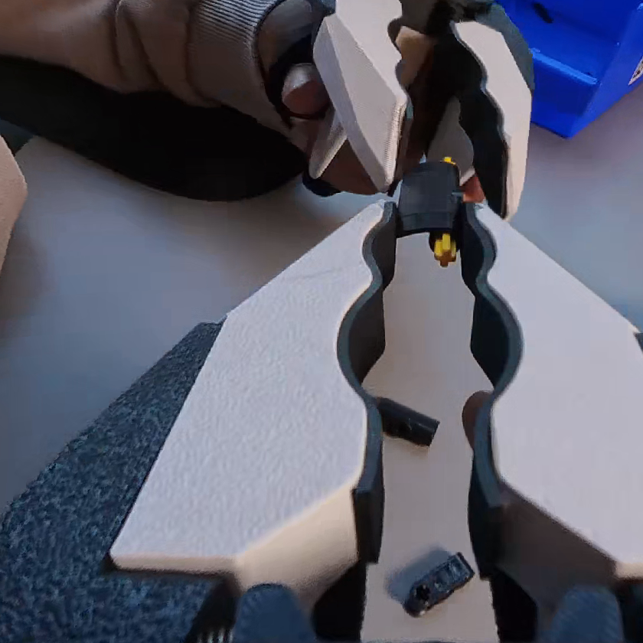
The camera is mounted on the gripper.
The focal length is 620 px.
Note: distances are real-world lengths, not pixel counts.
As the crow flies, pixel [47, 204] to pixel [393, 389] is 0.18m.
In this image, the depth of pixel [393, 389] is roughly 0.25m.
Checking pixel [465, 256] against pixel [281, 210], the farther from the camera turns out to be pixel [281, 210].
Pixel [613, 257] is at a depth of 0.32m.
